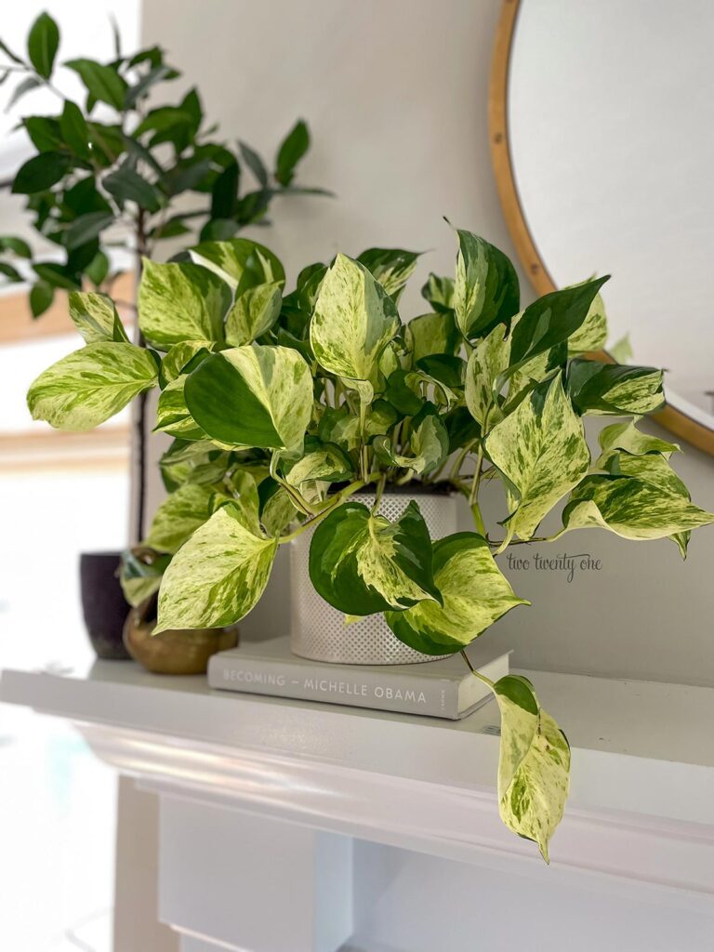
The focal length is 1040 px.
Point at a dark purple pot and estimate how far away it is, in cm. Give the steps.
Position in the image: (104, 602)
Edges: (96, 552), (112, 659)
Span in the image = √((112 - 96)² + (659 - 552)²) = 108 px
Real span ≈ 12.5 cm
Distance = focal length × real span / span in the image = 1040 × 12.5 / 108 = 120.4 cm
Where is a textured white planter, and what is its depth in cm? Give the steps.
Position in the image: (330, 623)
Edges: (313, 659), (431, 495)
Span in the image = √((431 - 313)² + (659 - 495)²) = 202 px
Real span ≈ 18.2 cm
Distance = focal length × real span / span in the image = 1040 × 18.2 / 202 = 93.7 cm
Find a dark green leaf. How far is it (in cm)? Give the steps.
Position in the image: (551, 321)
Edges: (508, 370), (606, 276)
Span in the image = √((606 - 508)² + (370 - 276)²) = 136 px
Real span ≈ 10.6 cm
Distance = focal length × real span / span in the image = 1040 × 10.6 / 136 = 81.1 cm
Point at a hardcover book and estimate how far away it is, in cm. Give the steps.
Position in the image: (360, 680)
Edges: (208, 669), (503, 675)
Span in the image = √((503 - 208)² + (675 - 669)²) = 295 px
Real span ≈ 25.6 cm
Distance = focal length × real span / span in the image = 1040 × 25.6 / 295 = 90.3 cm
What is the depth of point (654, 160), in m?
1.085
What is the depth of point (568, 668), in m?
1.074
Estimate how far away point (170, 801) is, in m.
1.198
